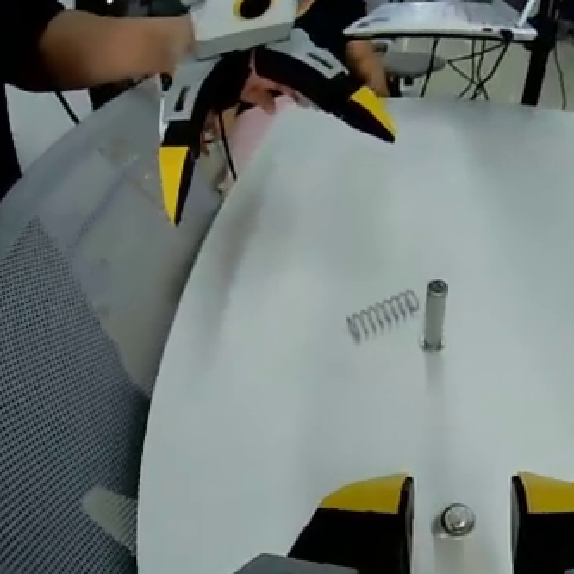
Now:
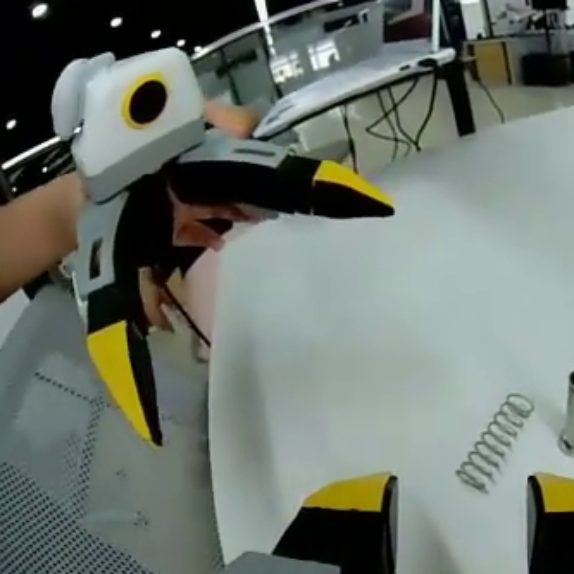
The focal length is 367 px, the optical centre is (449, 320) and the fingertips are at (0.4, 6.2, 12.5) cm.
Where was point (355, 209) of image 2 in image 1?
[372, 129]
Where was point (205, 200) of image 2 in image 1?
[274, 78]
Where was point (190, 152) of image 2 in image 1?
[275, 43]
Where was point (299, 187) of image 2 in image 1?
[338, 97]
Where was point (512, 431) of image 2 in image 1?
[397, 314]
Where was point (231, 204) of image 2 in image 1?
[291, 88]
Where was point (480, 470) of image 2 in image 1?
[363, 325]
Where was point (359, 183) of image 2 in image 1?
[382, 112]
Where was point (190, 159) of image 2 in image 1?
[273, 48]
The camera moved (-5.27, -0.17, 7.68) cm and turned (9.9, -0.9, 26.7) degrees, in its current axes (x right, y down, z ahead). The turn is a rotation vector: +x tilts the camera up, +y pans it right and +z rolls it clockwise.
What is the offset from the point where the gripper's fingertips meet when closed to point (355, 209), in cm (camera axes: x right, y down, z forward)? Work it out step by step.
In image 1: (372, 129)
Lens distortion: too large to triangulate
Estimated depth ≈ 18.3 cm
Right of the camera ≈ -4.9 cm
Down from the camera ≈ -5.8 cm
Offset = (right, down, depth) − fingertips = (-4.9, -5.8, 18.3) − (0.4, 6.2, 12.5) = (-5.3, -12.0, 5.8) cm
Between the fingers? no
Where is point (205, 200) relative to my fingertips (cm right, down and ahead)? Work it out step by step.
In image 1: (274, 78)
Lens distortion: too large to triangulate
Estimated depth ≈ 17.3 cm
Right of the camera ≈ -14.4 cm
Down from the camera ≈ -7.0 cm
Offset = (right, down, depth) − fingertips = (-14.4, -7.0, 17.3) − (0.4, 6.2, 12.5) = (-14.8, -13.2, 4.8) cm
Between the fingers? no
